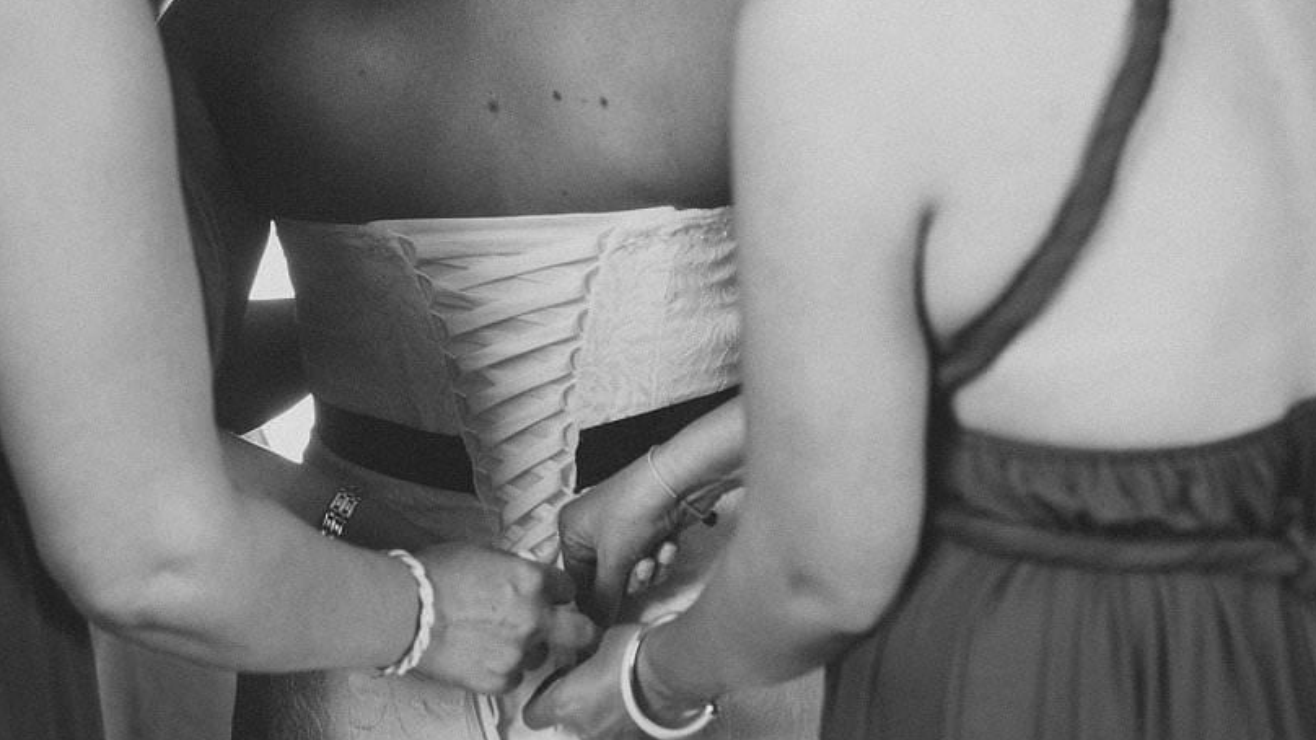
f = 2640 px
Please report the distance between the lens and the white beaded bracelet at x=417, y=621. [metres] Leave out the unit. 1.49
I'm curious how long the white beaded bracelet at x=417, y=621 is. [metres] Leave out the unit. 0.06
